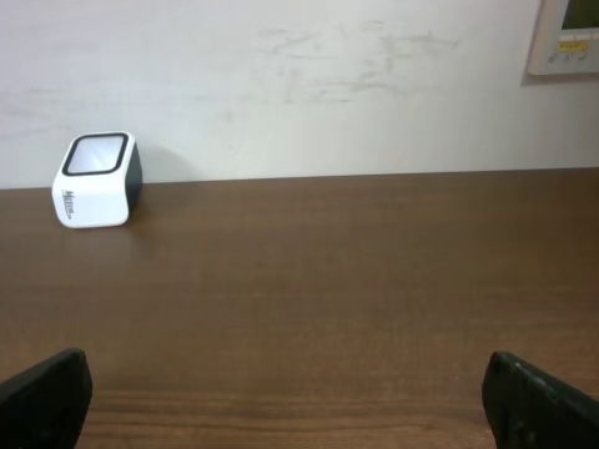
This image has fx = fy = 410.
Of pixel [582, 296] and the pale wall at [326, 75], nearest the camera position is pixel [582, 296].
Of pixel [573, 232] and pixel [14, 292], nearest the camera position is pixel [14, 292].
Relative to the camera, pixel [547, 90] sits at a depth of 57.4 cm.
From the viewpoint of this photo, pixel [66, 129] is 58.4 cm away.
